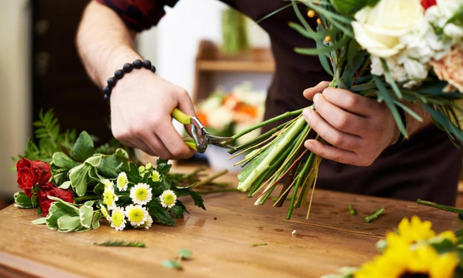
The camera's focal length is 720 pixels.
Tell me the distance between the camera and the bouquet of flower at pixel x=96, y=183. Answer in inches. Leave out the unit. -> 34.4
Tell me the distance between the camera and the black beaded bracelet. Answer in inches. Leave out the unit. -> 37.2
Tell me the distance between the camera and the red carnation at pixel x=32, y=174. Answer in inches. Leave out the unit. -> 33.9
